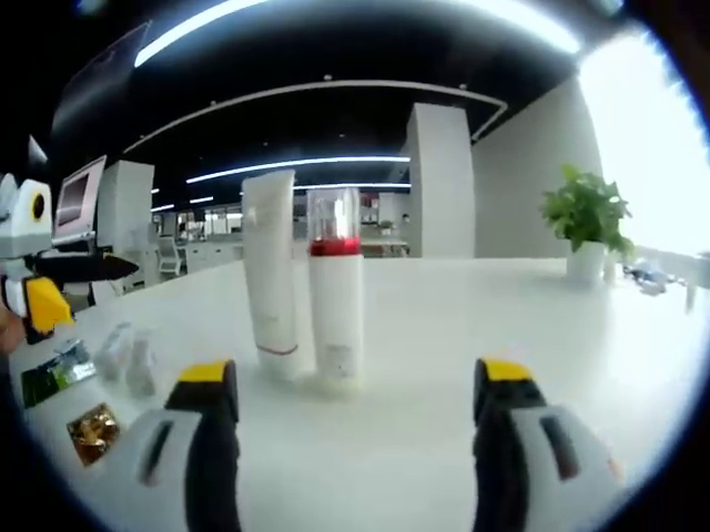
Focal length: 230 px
the depth at the upright tube near (270, 272)? Answer in inches. Leave out the unit. Answer: 6.8
the depth at the bottle near (335, 305)? Answer in inches. Leave out the unit. Answer: 6.4
the depth at the worktop near (444, 333)? Answer in inches. Leave out the unit. Answer: 11.3
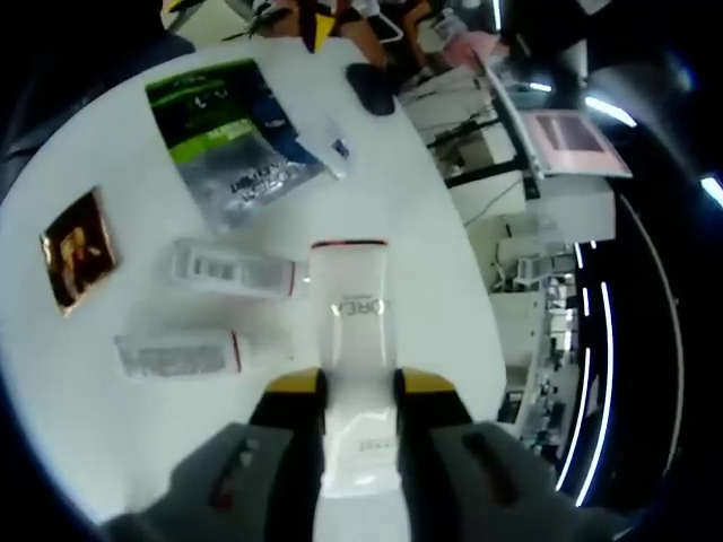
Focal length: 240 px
the depth at the spot at (442, 356)? Answer in inches. Leave out the unit. Answer: 13.6
the depth at the spot at (297, 349)? Answer in inches. Leave out the unit. Answer: 7.2
the depth at the white table near (429, 236)? Answer in inches. Leave out the unit. Answer: 13.4
